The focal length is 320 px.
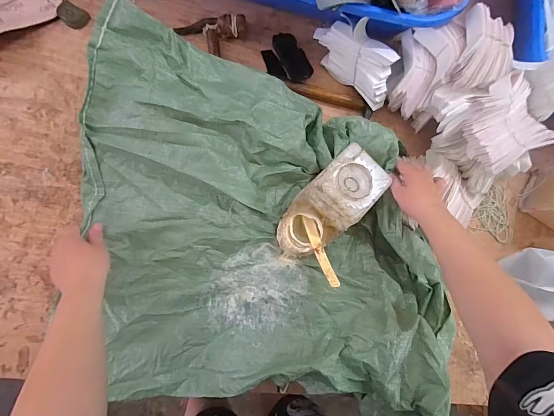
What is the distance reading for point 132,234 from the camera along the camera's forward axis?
1.903 ft

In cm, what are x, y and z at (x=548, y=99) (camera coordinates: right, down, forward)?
(49.1, -19.6, 51.9)

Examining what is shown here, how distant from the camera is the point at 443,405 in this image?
0.464 meters

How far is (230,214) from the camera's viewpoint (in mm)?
600

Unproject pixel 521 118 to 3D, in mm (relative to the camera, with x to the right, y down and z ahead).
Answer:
(444, -162, 528)

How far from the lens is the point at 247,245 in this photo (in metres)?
0.603

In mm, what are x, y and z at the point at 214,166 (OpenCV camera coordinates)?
(-102, -71, 558)

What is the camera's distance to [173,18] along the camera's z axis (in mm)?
668

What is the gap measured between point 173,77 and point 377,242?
1.589ft

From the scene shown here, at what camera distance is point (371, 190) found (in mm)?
530

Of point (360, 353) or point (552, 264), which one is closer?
point (360, 353)

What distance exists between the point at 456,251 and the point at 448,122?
271mm

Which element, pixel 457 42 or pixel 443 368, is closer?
pixel 443 368

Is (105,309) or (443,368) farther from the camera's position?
(105,309)

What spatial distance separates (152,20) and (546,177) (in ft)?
2.725

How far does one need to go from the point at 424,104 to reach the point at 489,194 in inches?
10.55

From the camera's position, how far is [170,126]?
0.542 meters

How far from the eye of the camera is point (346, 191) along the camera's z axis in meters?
0.517

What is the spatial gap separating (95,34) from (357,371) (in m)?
0.647

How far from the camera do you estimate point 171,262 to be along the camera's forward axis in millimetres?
580

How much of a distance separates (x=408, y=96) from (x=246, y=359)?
1.871 feet
